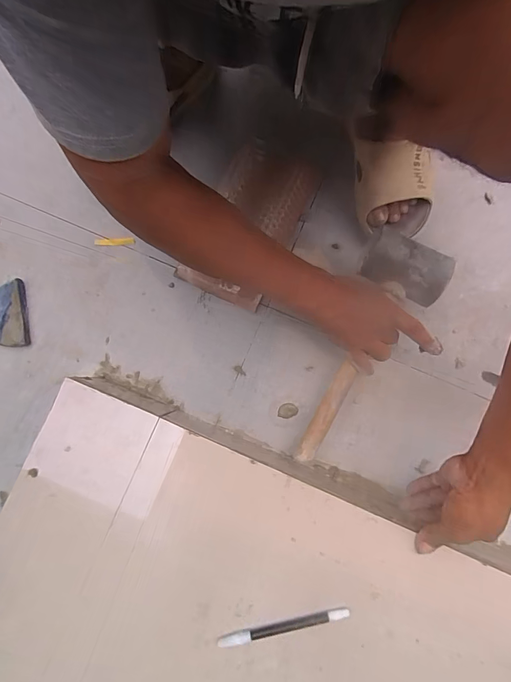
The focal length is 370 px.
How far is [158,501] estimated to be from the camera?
0.415m

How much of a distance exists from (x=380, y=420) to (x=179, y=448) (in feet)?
0.955

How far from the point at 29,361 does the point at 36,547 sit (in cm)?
24.6

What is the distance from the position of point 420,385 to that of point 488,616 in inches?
10.74

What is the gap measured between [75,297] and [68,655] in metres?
0.435

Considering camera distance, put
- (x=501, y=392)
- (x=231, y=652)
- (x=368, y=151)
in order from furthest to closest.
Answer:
(x=368, y=151)
(x=231, y=652)
(x=501, y=392)

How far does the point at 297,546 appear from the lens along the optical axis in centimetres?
40.9

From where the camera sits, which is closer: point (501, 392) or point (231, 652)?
point (501, 392)

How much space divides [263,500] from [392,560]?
6.18 inches

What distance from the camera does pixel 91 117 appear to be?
9.52 inches

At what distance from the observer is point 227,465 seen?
42.7 cm

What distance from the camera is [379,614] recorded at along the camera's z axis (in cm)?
40.3

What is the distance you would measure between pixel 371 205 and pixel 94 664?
0.644m

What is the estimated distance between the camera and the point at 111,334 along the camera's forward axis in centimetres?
53.7

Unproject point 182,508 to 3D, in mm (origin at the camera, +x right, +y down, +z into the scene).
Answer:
(-84, 191, 419)

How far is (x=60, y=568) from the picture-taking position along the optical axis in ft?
1.335

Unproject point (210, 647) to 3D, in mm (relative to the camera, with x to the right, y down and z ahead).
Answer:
(-50, 336, 403)

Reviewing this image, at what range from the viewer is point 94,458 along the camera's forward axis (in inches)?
16.66

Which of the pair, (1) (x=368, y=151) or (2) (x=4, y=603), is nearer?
(2) (x=4, y=603)

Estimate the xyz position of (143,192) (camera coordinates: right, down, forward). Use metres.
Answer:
(-0.099, -0.131, 0.324)

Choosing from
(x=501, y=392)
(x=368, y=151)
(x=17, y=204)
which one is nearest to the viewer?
(x=501, y=392)

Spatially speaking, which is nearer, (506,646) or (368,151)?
(506,646)

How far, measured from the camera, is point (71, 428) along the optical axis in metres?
0.422
